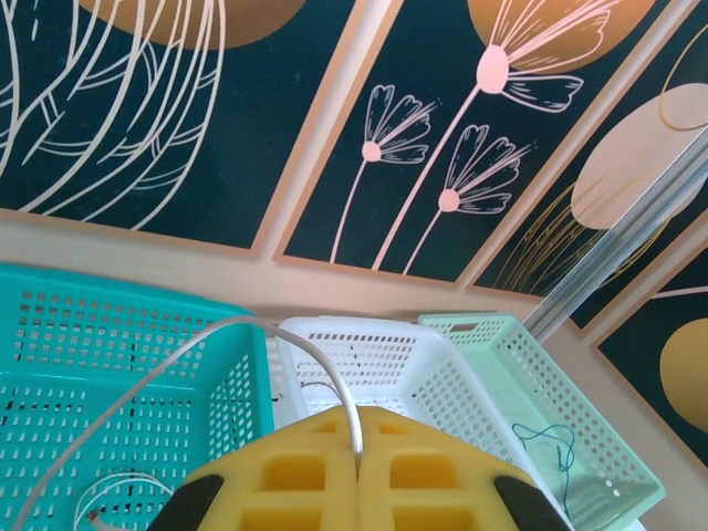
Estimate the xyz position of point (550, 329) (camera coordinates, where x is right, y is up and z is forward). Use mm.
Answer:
(396, -122, 869)

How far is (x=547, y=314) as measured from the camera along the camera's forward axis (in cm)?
86.4

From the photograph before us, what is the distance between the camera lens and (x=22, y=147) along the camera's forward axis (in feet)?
1.246

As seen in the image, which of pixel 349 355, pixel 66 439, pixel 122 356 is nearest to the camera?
pixel 66 439

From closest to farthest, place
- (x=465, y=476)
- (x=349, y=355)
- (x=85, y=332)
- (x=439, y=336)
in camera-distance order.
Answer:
1. (x=465, y=476)
2. (x=85, y=332)
3. (x=349, y=355)
4. (x=439, y=336)

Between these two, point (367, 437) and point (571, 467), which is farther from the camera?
point (571, 467)

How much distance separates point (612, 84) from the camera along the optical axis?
0.550 m

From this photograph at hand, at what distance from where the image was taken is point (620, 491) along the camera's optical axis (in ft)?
2.058

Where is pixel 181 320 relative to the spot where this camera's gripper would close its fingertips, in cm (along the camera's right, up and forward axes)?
(-17.2, -1.8, 34.4)

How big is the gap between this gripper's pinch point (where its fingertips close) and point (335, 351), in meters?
0.443

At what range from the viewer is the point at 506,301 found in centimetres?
81.5

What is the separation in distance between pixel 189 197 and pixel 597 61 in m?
0.501

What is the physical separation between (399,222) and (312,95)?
216 mm

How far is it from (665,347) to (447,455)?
2.668ft

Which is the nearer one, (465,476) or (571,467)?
(465,476)

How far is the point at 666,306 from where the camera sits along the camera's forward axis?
0.713m

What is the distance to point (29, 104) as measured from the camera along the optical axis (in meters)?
0.360

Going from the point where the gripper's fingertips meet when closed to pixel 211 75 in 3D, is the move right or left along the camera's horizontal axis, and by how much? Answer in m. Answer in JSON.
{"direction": "left", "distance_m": 0.128}

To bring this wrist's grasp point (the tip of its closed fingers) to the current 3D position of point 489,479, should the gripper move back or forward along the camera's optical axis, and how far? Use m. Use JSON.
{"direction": "back", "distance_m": 0.031}

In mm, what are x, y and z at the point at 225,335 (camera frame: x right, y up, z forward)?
(-132, -70, 454)

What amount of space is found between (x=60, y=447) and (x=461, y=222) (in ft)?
1.743

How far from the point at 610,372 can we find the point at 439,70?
62.1cm

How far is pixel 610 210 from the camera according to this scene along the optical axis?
2.402 feet

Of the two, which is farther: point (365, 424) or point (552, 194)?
point (552, 194)

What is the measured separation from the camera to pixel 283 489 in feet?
0.238

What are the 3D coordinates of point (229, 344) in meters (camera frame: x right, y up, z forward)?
(-0.128, -0.080, 0.456)

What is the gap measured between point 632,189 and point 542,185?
0.654 feet
